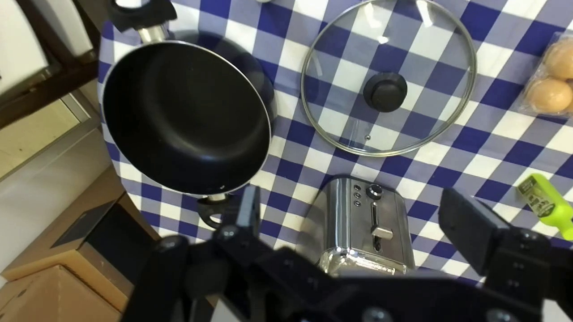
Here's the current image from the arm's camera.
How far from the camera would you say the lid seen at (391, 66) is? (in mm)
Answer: approximately 482 mm
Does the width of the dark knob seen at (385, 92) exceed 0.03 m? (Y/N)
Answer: Y
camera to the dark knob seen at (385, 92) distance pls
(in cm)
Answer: approximately 45.0 cm
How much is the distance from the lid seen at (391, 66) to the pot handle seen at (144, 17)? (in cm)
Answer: approximately 33.5 cm
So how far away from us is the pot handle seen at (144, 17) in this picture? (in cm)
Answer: approximately 38.5 cm
